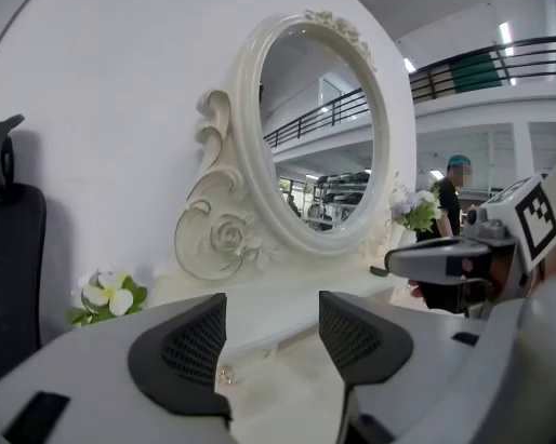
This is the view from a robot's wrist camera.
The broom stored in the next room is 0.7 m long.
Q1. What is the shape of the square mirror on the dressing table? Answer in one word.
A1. Oval

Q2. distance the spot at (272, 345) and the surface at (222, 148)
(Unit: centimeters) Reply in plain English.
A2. Estimated: 28.5 cm.

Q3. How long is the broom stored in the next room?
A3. 0.7 m

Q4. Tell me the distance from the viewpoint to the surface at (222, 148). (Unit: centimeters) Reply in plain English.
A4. The surface at (222, 148) sits about 23.1 cm away.

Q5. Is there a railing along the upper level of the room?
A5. Yes, there is.

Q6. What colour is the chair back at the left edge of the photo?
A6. Black

